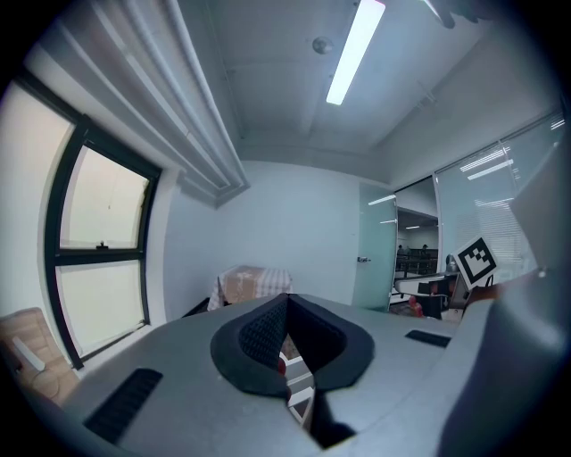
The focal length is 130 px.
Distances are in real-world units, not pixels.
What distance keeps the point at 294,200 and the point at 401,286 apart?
2724mm

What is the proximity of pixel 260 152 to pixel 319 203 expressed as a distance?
141.2 centimetres

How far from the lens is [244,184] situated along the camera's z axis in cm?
204.5

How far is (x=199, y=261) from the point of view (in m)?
1.671

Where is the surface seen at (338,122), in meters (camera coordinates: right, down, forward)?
(0.981, -2.045, 2.114)

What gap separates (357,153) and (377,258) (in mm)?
2107

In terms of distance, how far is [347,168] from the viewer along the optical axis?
2333 millimetres

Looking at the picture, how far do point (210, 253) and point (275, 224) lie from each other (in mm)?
1146

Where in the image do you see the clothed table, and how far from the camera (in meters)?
[253, 286], 1.329 meters

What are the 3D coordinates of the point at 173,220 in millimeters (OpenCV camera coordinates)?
(-1119, -80, 1100)

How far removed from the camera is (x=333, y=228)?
2156 mm

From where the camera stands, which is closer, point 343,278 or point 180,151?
point 180,151

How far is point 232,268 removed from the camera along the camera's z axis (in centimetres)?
168.4

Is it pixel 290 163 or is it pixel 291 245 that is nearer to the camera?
pixel 291 245

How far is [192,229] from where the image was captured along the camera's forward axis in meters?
1.476

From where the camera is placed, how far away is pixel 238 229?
203.9 centimetres

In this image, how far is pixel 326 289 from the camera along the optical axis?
2.041 m

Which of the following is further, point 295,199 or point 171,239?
point 295,199
